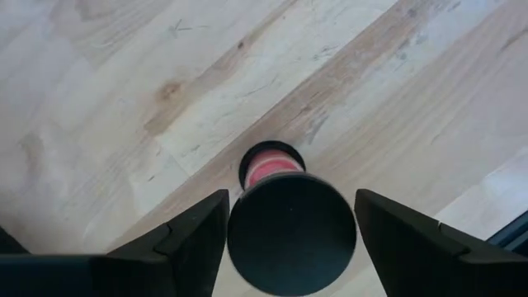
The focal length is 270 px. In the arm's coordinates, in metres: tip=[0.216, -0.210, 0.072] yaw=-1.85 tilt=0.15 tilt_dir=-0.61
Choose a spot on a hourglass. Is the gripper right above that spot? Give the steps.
Hourglass: pixel (289, 223)
Where the gripper would land: (290, 197)
Offset right in the image ≈ -0.003 m
Offset up in the image ≈ -0.005 m
Image right, in the arm's axes = (cos(yaw), sin(yaw)) = (cos(-1.85), sin(-1.85)) = (-0.276, -0.961)
Image up, in the arm's axes = (-sin(yaw), cos(yaw)) = (0.961, -0.276)
Move = offset right * image right + offset up * image up = -0.003 * (-0.276, -0.961) + (-0.005) * (0.961, -0.276) = (-0.004, 0.004) m
Target = tip + move = (0.216, -0.210) + (-0.004, 0.004) = (0.212, -0.206) m
Distance to move = sqrt((-0.004)^2 + 0.004^2) = 0.006 m
Lined up (within 0.02 m)? 0.006 < 0.02, so yes
